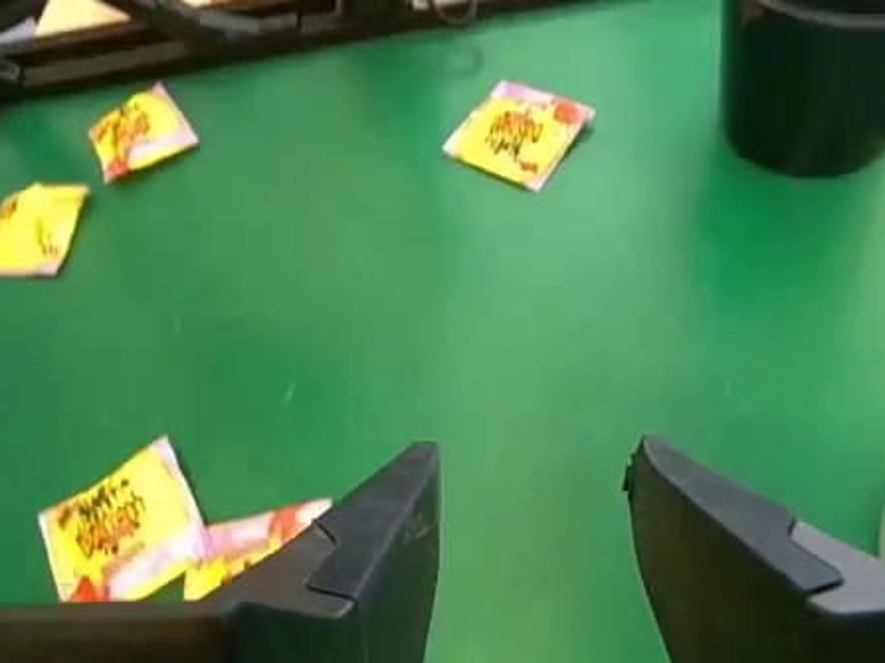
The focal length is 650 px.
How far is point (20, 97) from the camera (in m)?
0.571
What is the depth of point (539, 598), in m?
0.304
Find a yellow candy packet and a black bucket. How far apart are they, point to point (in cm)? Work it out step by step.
Yellow candy packet: at (141, 135), depth ≈ 50.7 cm
Black bucket: at (832, 62), depth ≈ 31.9 cm
Offset in the image plane ≈ 44.6 cm
Depth offset = 50.7 − 31.9 = 18.8 cm
Total distance = √(offset in the image plane² + depth offset²) = √(44.6² + 18.8²) = 48.4 cm
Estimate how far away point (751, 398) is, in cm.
33.9
